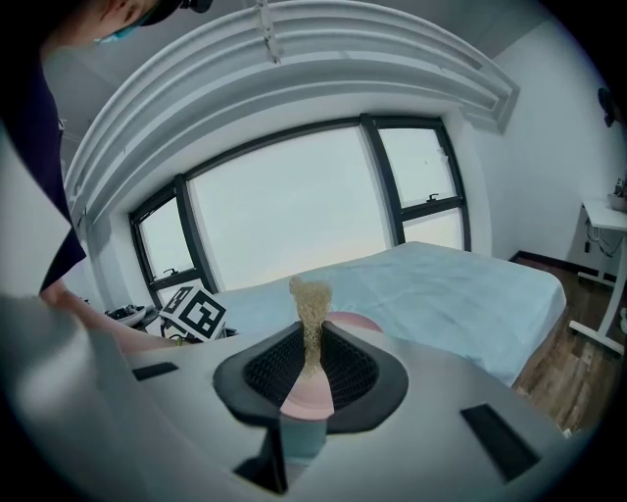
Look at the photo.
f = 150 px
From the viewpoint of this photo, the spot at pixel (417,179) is 44 inches away.
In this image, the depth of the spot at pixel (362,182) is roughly 45 inches.
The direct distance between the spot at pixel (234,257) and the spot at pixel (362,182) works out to 50 inches.
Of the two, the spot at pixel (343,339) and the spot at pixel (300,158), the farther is the spot at pixel (300,158).
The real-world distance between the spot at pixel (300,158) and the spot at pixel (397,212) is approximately 35 inches.
